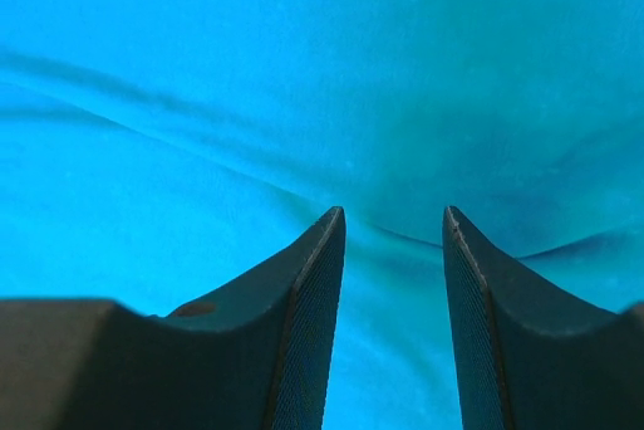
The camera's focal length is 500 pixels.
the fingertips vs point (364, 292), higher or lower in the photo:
Higher.
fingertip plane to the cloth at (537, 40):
0.045 meters.
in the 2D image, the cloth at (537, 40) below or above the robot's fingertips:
Above.
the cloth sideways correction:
Right by 0.045 meters.
